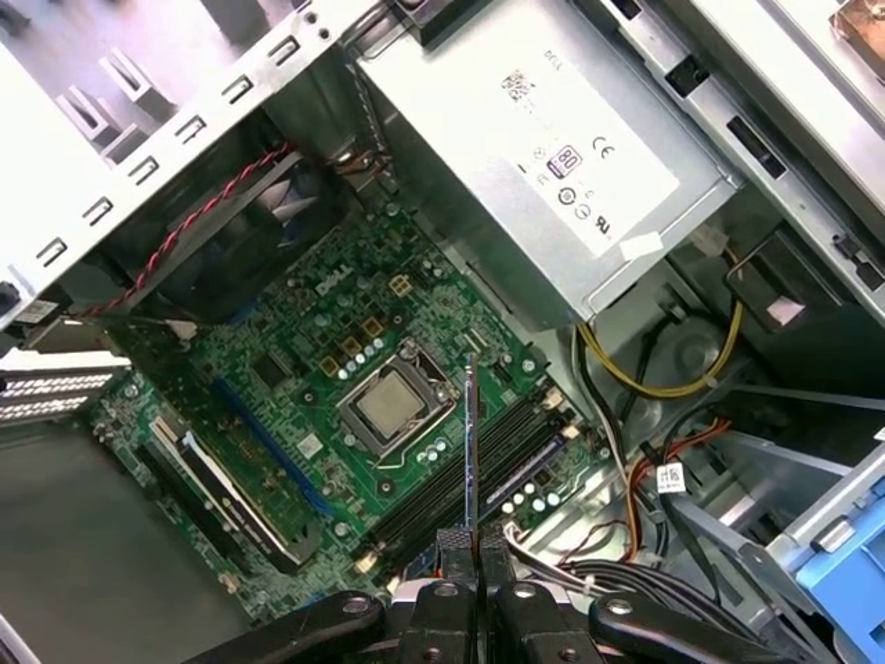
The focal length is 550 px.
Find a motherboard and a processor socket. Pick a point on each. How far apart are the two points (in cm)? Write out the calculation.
Motherboard: pixel (293, 432), depth: about 34.8 cm
Processor socket: pixel (397, 404), depth: about 34.2 cm
Offset in the image plane: about 6.9 cm
Depth offset = 34.8 - 34.2 = 0.6 cm
Distance = sqrt(offset in the image plane^2 + depth offset^2) = sqrt(6.9^2 + 0.6^2) = 6.9 cm
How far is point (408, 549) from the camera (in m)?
0.338
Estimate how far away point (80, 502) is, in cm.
30.3
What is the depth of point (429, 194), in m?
0.286
